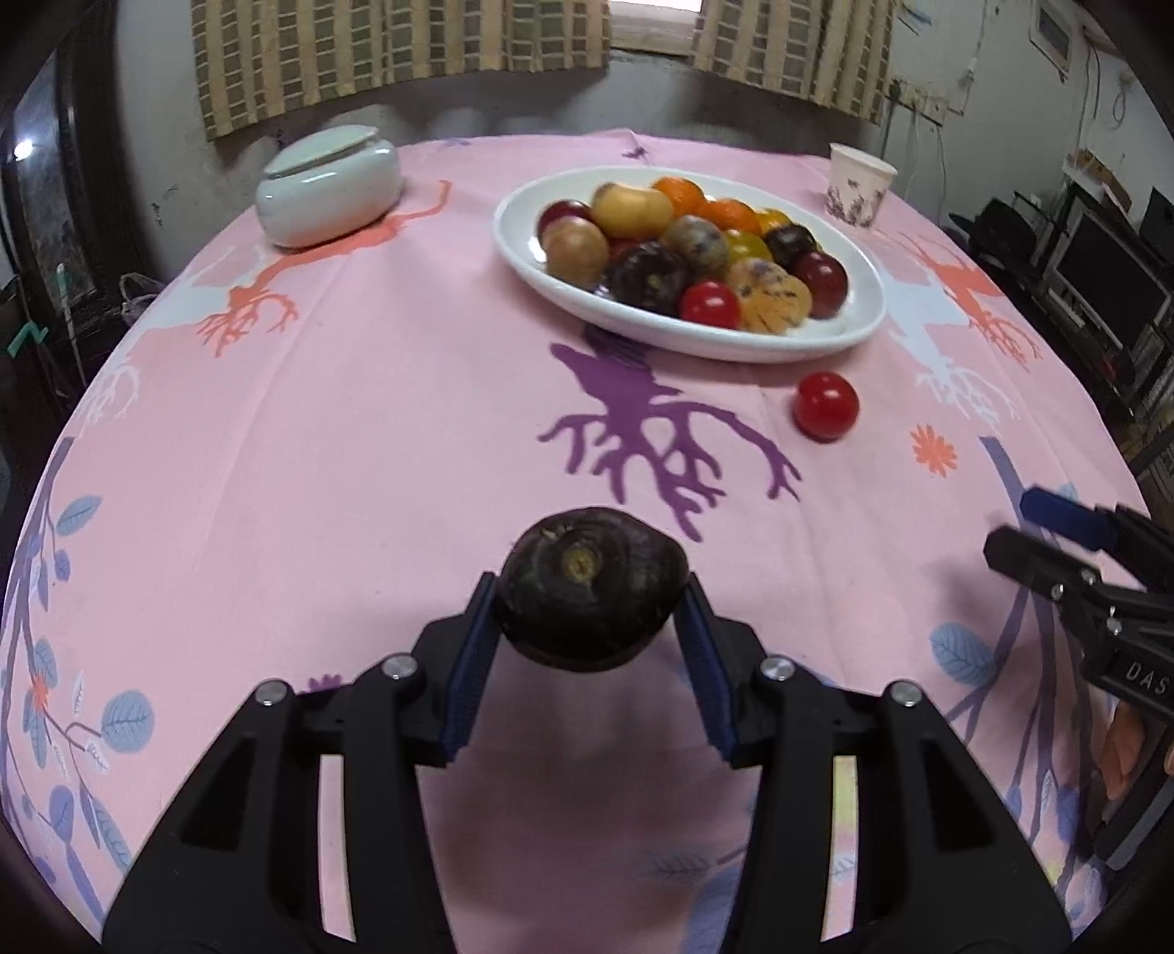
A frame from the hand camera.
(1) so where's the paper cup relative to the camera? x, y, z please, in centimetres, axes x right, y up, z backward.
Solution: [26.2, 27.2, -31.3]
